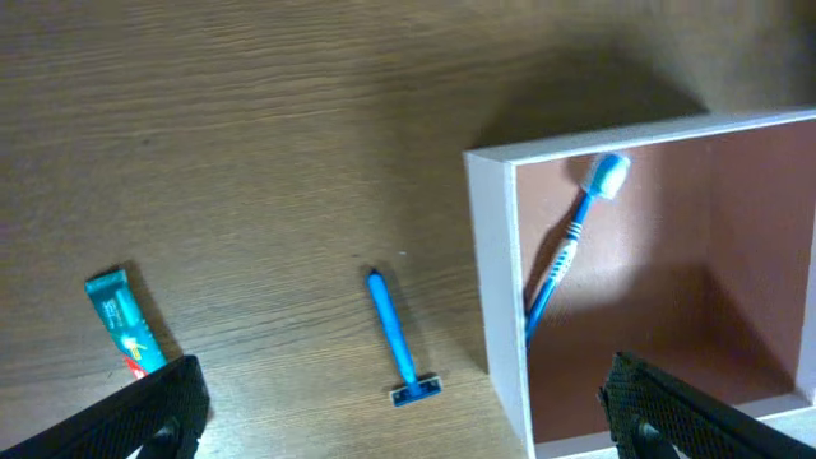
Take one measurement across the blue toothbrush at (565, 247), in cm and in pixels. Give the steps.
Physical size ≈ 13.8 cm
Edges: (528, 315), (618, 155)
Apparent size = √((618 - 528)² + (315 - 155)²) = 184 px
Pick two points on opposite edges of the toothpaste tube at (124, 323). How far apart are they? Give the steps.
Physical size ≈ 2.5 cm
Edges: (109, 332), (142, 315)
Apparent size = √((142 - 109)² + (332 - 315)²) = 37 px
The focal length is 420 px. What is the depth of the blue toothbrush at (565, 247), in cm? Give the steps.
Depth = focal length · physical size / apparent size = 420 · 13.8 / 184 = 31.5 cm
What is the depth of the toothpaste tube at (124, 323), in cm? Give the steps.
Depth = focal length · physical size / apparent size = 420 · 2.5 / 37 = 28.4 cm
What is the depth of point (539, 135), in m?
0.30
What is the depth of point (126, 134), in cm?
27.3
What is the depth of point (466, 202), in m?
0.31
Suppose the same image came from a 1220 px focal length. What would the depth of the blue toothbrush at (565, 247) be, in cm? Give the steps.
Depth = focal length · physical size / apparent size = 1220 · 13.8 / 184 = 91.5 cm
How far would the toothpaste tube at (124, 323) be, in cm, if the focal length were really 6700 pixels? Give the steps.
Depth = focal length · physical size / apparent size = 6700 · 2.5 / 37 = 452.7 cm
